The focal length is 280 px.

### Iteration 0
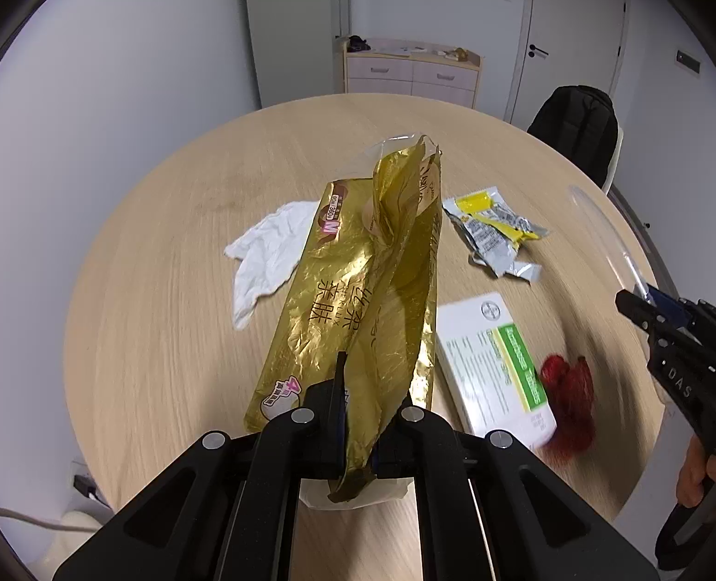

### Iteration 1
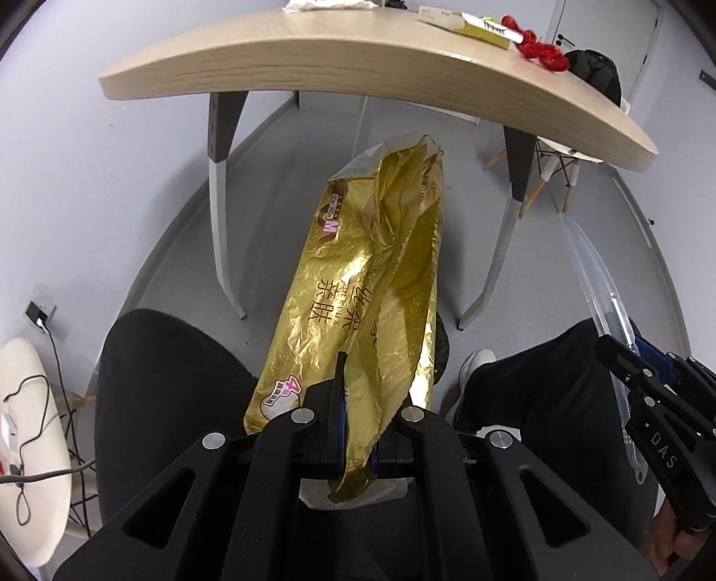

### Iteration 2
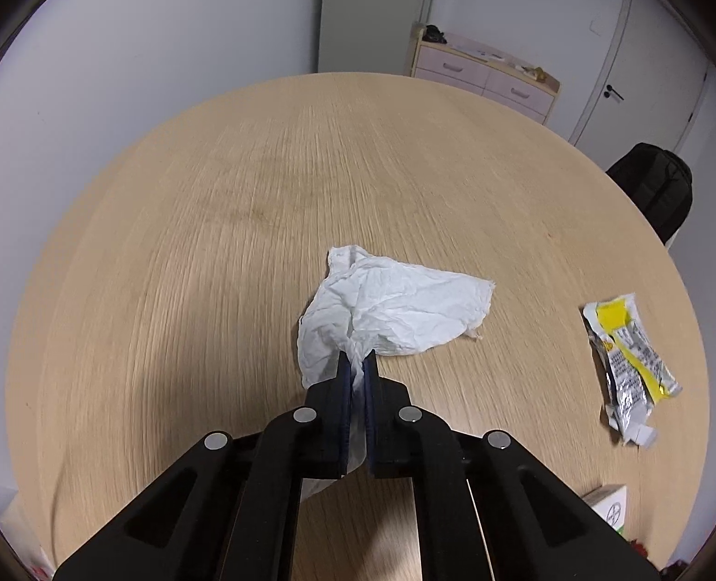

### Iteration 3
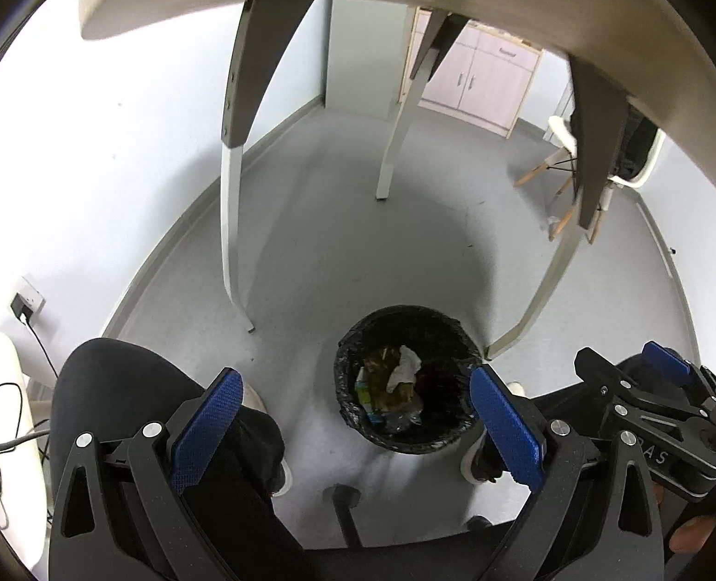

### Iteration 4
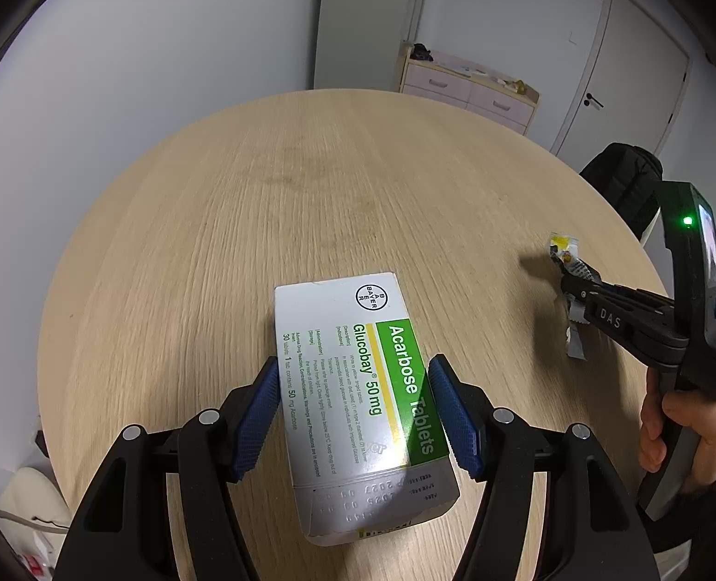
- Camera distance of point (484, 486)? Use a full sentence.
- As far as I can tell, point (484, 486) is 0.115 m from the camera.
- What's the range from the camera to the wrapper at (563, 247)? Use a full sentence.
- The wrapper at (563, 247) lies at roughly 0.198 m from the camera.
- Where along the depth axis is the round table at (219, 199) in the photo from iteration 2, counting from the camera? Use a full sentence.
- As far as I can tell, the round table at (219, 199) in the photo from iteration 2 is 0.177 m from the camera.
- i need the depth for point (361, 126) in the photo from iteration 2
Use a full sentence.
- The range from the camera to point (361, 126) in the photo from iteration 2 is 0.249 m.
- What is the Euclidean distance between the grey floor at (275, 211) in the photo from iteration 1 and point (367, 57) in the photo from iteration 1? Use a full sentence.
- From the grey floor at (275, 211) in the photo from iteration 1 to point (367, 57) in the photo from iteration 1 it is 1.000 m.
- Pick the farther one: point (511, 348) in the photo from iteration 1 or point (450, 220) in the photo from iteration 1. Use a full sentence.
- Between point (511, 348) in the photo from iteration 1 and point (450, 220) in the photo from iteration 1, the greater distance from the camera belongs to point (450, 220) in the photo from iteration 1.
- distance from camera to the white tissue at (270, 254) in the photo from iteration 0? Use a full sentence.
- Looking through the camera, the white tissue at (270, 254) in the photo from iteration 0 is about 0.224 m away.
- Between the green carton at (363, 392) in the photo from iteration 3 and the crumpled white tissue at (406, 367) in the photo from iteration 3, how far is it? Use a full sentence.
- The Euclidean distance from the crumpled white tissue at (406, 367) in the photo from iteration 3 to the green carton at (363, 392) in the photo from iteration 3 measures 0.105 m.
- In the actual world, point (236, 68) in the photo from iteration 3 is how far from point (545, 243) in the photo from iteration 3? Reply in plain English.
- Straight-line distance, point (236, 68) in the photo from iteration 3 to point (545, 243) in the photo from iteration 3: 1.218 m.
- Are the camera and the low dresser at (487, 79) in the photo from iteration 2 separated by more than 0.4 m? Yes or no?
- Yes.
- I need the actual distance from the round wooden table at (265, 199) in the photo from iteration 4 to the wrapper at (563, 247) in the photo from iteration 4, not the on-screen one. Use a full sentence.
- The distance of the round wooden table at (265, 199) in the photo from iteration 4 from the wrapper at (563, 247) in the photo from iteration 4 is about 0.264 m.
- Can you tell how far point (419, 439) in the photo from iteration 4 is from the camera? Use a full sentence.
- From the lens, point (419, 439) in the photo from iteration 4 is about 0.092 m away.
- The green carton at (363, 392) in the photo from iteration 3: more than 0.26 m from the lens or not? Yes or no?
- Yes.
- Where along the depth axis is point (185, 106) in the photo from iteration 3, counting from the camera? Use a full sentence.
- Seen from the camera, point (185, 106) in the photo from iteration 3 lies at a depth of 0.597 m.
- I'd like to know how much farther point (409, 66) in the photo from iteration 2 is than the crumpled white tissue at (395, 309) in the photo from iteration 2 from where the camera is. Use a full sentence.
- The distance from the camera to point (409, 66) in the photo from iteration 2 exceeds that to the crumpled white tissue at (395, 309) in the photo from iteration 2 by 0.955 m.
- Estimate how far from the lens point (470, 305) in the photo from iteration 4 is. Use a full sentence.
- In camera coordinates, point (470, 305) in the photo from iteration 4 has a depth of 0.185 m.
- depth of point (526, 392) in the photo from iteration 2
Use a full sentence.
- Point (526, 392) in the photo from iteration 2 is at a depth of 0.123 m.
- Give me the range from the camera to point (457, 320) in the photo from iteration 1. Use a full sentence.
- The camera is separated from point (457, 320) in the photo from iteration 1 by 0.836 m.
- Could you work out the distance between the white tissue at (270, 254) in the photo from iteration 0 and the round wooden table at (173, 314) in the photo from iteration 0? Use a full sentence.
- The distance from the white tissue at (270, 254) in the photo from iteration 0 to the round wooden table at (173, 314) in the photo from iteration 0 is 0.103 m.
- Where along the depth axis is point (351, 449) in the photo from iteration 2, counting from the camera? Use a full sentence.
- The distance between the camera and point (351, 449) in the photo from iteration 2 comes out to 0.099 m.
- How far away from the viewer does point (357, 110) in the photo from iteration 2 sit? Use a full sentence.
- The distance between the camera and point (357, 110) in the photo from iteration 2 comes out to 0.274 m.
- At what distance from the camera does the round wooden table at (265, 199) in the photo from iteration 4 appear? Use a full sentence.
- The camera is separated from the round wooden table at (265, 199) in the photo from iteration 4 by 0.227 m.
